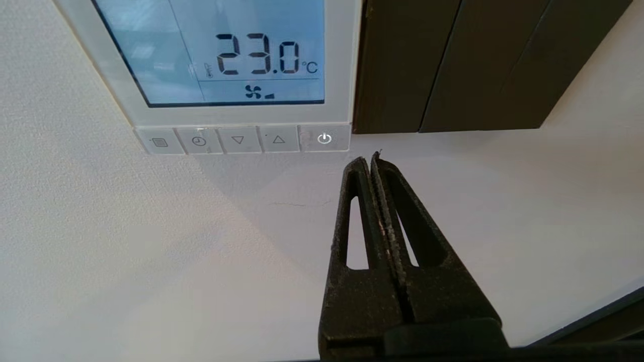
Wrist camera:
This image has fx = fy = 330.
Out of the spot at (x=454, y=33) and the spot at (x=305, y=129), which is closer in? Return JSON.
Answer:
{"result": "spot at (x=454, y=33)"}
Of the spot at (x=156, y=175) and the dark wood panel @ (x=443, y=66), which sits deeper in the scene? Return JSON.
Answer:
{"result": "spot at (x=156, y=175)"}
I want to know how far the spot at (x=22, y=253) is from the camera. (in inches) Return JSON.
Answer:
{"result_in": 9.3}
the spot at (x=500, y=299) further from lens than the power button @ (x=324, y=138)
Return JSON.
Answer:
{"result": true}
